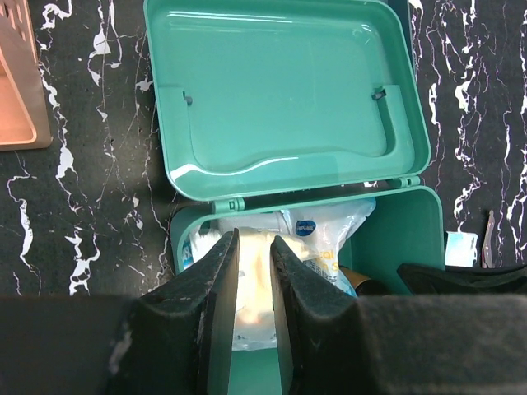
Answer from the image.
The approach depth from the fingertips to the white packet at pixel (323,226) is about 8 cm.
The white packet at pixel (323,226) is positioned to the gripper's right.
